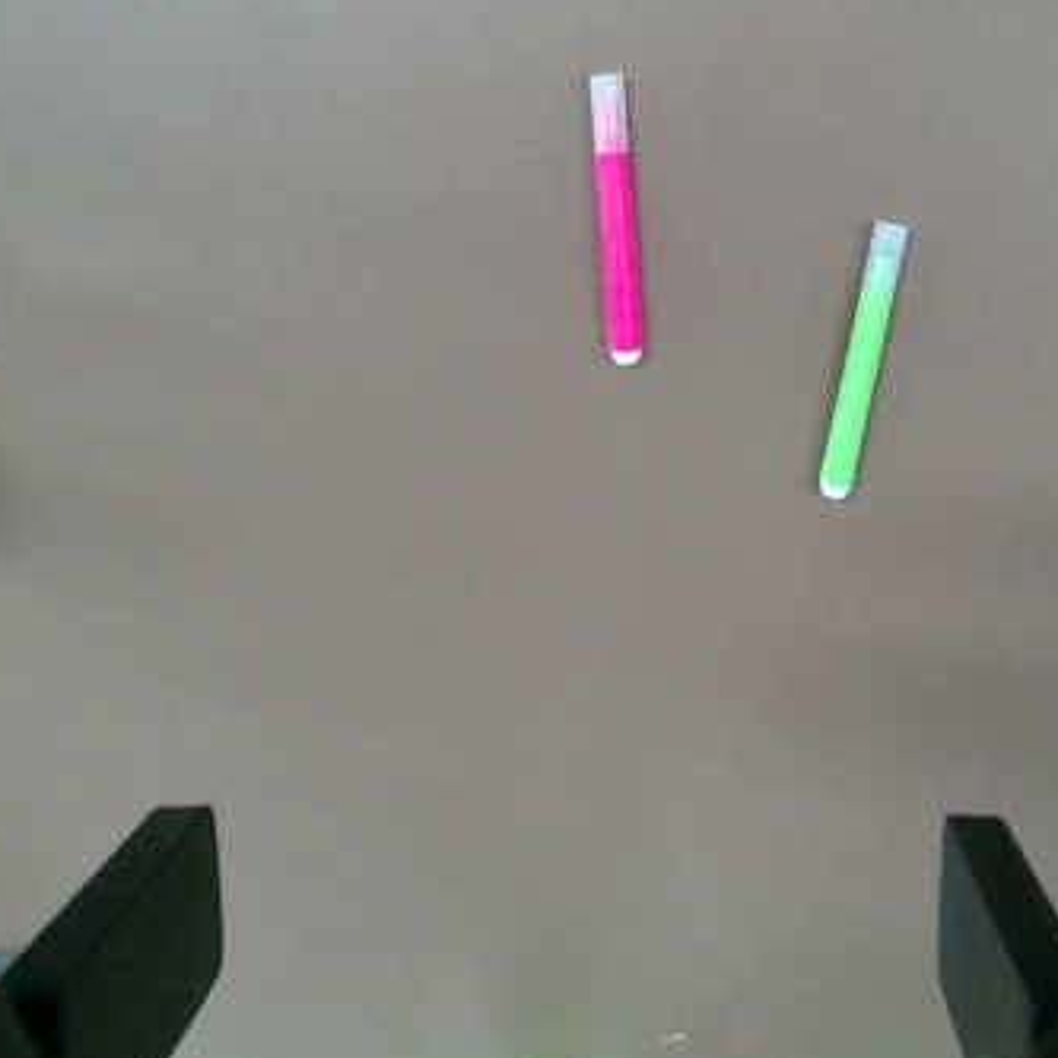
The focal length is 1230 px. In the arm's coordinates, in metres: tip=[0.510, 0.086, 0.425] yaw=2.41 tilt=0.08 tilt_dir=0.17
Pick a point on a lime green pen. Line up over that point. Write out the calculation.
Lime green pen: pixel (891, 236)
Going straight down, the gripper lands at: (688, 365)
Offset right in the image ≈ 0.092 m
Offset up in the image ≈ 0.059 m
Image right, in the arm's axes = (cos(yaw), sin(yaw)) = (cos(2.41), sin(2.41)) = (-0.744, 0.668)
Image up, in the arm's axes = (-sin(yaw), cos(yaw)) = (-0.668, -0.744)
Move = offset right · image right + offset up · image up = 0.092 · (-0.744, 0.668) + 0.059 · (-0.668, -0.744) = (-0.108, 0.018) m
Target = tip + move = (0.510, 0.086) + (-0.108, 0.018) = (0.402, 0.104) m
Length of the move = √((-0.108)² + 0.018²) = 0.109 m
Lined up before the move (within 0.02 m)? 0.109 ≥ 0.02, so no
